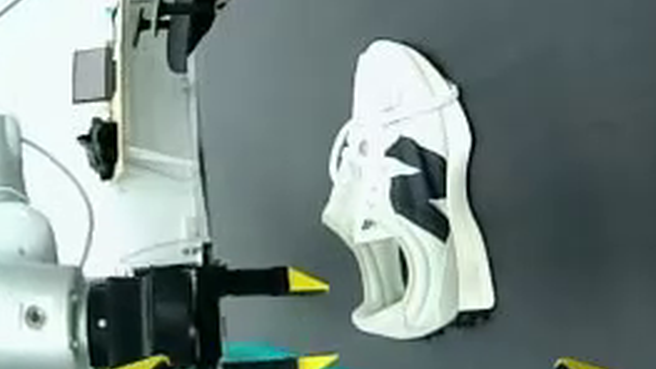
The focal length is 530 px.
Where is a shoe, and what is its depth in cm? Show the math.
Pixel: (400, 158)
Edge pixels: (376, 43), (420, 334)
Size in the image = sqrt((420 - 376)^2 + (334 - 43)^2) = 294 px
Physical size: about 27.9 cm
Distance = focal length * physical size / size in the image = 530 * 27.9 / 294 = 50.3 cm
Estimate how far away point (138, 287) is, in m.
0.344
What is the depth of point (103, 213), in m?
3.101
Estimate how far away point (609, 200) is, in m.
0.363
